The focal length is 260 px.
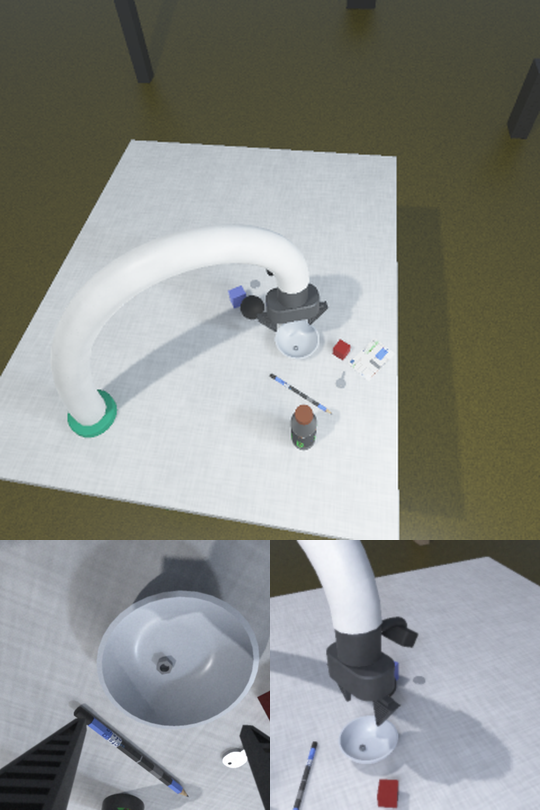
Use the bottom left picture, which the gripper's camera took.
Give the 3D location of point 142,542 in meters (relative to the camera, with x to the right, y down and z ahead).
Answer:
(0.004, -0.071, 0.139)

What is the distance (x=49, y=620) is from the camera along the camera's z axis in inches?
6.58

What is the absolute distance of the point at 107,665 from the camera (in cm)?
15.6

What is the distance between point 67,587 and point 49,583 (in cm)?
1.0

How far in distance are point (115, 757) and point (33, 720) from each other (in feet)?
0.256

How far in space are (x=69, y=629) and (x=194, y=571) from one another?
8.4 centimetres

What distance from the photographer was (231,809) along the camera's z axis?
0.271m

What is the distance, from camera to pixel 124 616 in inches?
5.22

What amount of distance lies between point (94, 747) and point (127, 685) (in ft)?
0.282

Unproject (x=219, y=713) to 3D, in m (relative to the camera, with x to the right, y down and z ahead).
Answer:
(0.054, 0.025, 0.164)

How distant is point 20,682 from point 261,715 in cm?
18.4

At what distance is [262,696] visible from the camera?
18.6cm

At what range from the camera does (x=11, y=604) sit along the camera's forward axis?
16.3cm

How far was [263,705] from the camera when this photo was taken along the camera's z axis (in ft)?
0.593

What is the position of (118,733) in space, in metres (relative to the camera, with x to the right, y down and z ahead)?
(-0.014, 0.049, 0.219)

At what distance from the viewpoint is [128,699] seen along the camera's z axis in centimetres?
17.2

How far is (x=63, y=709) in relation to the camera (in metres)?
0.208
